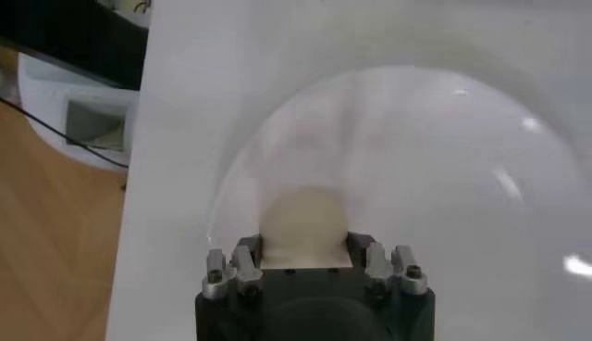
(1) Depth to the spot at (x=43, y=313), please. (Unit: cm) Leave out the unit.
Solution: 107.7
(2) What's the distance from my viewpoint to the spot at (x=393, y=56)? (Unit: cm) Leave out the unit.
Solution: 27.6
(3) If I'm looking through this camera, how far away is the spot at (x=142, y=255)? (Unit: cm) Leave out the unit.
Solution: 27.1
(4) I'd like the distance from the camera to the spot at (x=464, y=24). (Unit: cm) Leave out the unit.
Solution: 27.5
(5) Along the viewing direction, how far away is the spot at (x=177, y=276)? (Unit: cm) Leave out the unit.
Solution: 26.8
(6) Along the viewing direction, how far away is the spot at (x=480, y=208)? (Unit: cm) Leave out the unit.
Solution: 25.5
